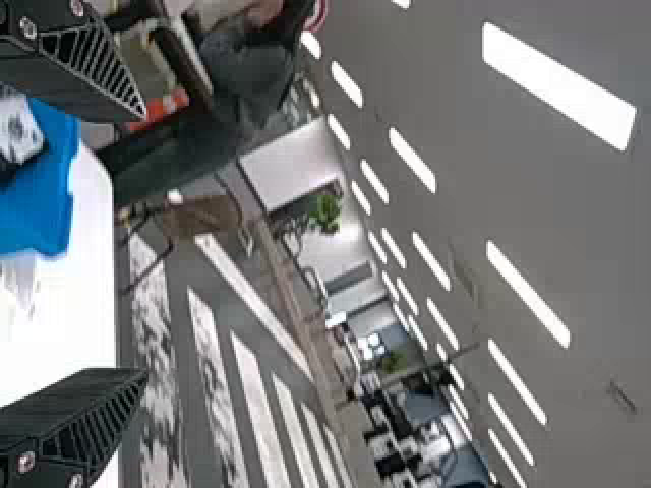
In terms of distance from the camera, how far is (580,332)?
11.731ft

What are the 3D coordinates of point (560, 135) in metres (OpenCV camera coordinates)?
(1.486, -0.691, 2.844)

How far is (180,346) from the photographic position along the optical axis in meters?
2.675

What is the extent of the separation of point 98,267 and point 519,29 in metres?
2.982

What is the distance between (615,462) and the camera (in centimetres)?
385.6

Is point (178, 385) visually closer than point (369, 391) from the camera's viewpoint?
Yes

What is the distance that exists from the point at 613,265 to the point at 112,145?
2.951 metres

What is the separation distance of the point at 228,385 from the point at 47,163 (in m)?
2.886

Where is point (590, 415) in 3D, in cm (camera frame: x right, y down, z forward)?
(233.1, 151.5, 396.0)

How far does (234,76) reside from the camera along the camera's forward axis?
156.8 centimetres

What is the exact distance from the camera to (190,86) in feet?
4.346

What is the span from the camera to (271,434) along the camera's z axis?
11.488 feet

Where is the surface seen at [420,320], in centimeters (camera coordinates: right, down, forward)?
(163.2, 132.6, 774.9)

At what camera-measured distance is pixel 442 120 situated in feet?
14.276

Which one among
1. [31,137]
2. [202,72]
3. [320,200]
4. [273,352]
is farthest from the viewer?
[320,200]

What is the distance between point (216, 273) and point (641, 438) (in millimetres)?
3717

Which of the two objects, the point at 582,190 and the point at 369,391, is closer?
the point at 582,190

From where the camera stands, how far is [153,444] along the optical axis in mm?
1920

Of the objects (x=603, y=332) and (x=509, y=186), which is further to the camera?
(x=509, y=186)

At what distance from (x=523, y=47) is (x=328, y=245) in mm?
5957

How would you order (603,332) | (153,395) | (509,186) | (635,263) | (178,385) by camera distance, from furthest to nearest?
1. (509,186)
2. (603,332)
3. (635,263)
4. (178,385)
5. (153,395)

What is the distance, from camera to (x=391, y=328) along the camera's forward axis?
7.975 metres

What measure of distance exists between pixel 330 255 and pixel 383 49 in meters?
4.253
